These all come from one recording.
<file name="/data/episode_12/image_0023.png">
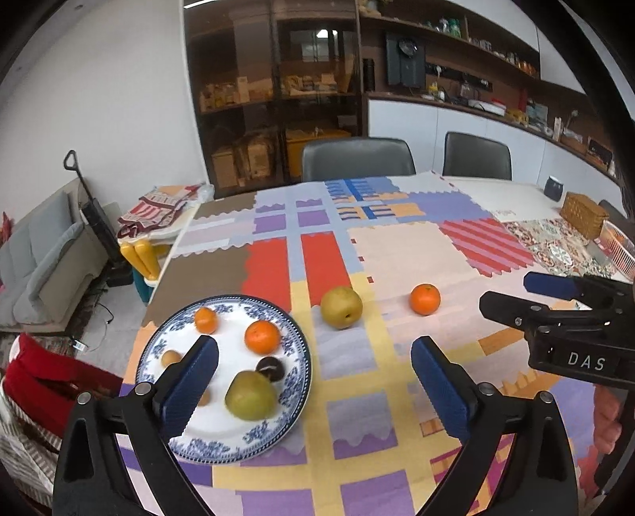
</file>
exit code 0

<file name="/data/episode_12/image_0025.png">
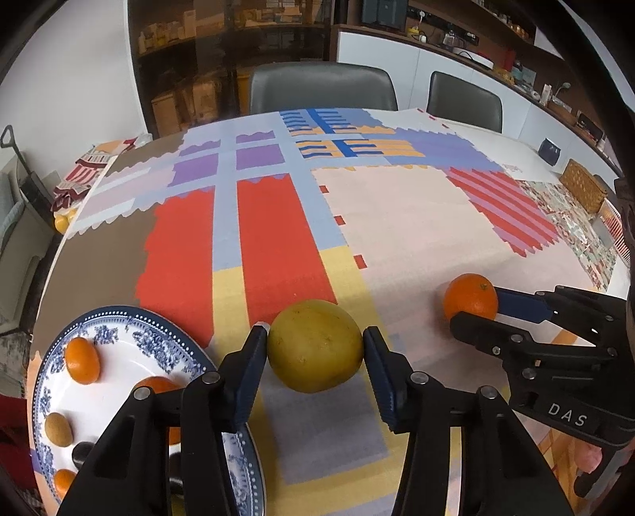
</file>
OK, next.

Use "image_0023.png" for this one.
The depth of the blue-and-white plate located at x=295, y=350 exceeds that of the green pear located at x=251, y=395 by 2.8 in.
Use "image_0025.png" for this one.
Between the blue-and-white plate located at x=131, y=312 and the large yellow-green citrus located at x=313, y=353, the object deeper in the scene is the blue-and-white plate.
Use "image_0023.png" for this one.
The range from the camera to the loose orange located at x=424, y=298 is 10.9 in.
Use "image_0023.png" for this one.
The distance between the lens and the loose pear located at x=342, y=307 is 10.4 in.
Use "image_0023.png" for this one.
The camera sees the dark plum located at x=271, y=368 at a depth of 8.9 in.
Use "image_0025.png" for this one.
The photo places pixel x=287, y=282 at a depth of 7.0 in.
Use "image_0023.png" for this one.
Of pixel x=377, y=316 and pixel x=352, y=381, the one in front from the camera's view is pixel x=352, y=381.
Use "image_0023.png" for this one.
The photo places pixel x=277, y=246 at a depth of 16.8 in.
